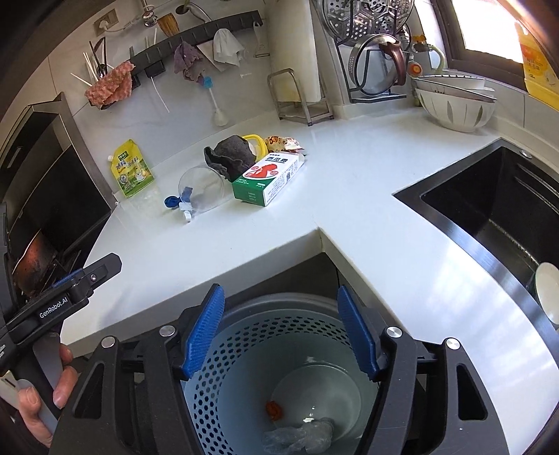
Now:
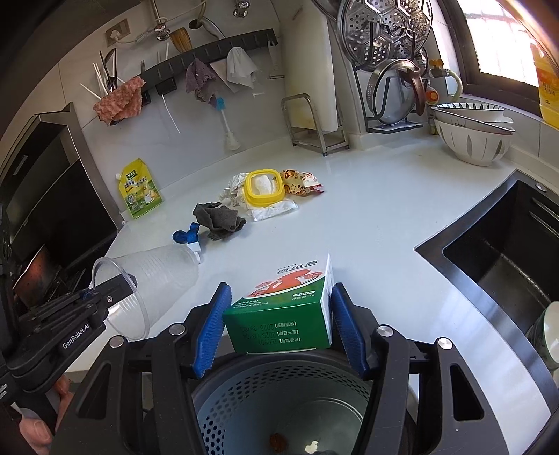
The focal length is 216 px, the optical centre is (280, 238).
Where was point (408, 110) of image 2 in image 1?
[391, 82]
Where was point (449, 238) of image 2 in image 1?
[428, 187]
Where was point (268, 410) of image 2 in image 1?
[262, 374]
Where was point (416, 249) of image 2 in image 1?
[395, 195]
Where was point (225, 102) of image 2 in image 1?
[212, 80]
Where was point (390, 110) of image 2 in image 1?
[373, 82]
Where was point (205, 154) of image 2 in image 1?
[195, 131]
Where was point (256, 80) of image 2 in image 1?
[242, 59]
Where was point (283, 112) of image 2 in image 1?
[270, 88]
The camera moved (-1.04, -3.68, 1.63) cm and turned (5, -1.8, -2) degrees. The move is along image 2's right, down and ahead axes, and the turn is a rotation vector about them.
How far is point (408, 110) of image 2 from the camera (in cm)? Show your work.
Match in image 1: (391, 82)
Lens distortion: too large to triangulate
Estimated depth ≈ 42.6 cm
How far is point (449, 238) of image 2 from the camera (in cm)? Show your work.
Match in image 1: (428, 187)
Lens distortion: too large to triangulate
Estimated depth ≈ 19.5 cm
